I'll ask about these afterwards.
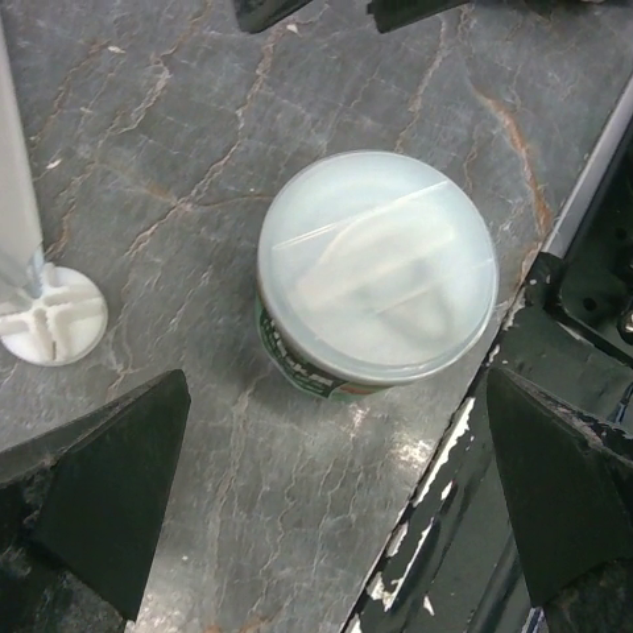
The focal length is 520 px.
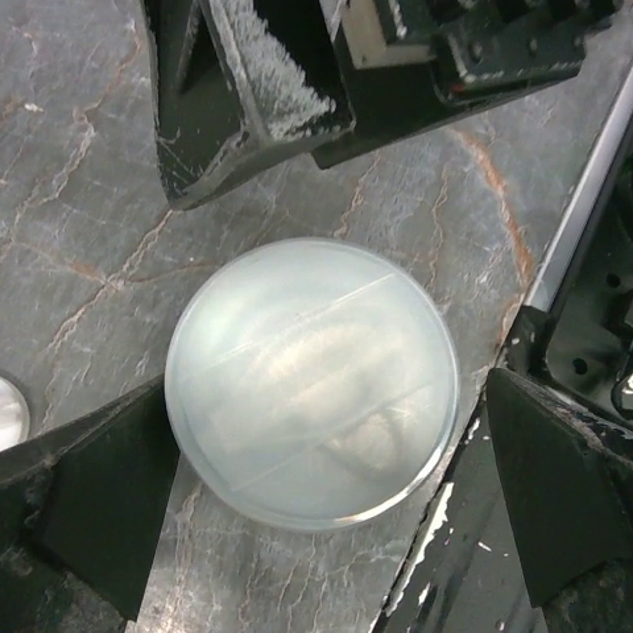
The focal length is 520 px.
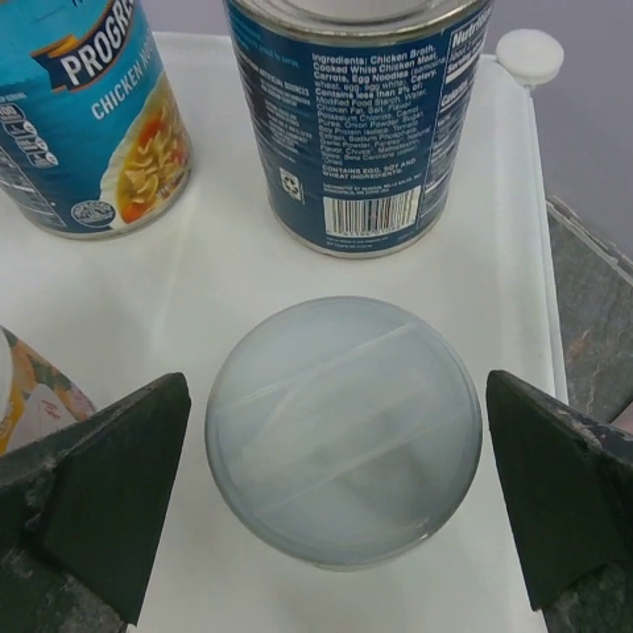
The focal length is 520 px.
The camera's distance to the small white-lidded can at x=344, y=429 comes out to 124 millimetres.
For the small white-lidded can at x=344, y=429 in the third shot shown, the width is 67 millimetres.
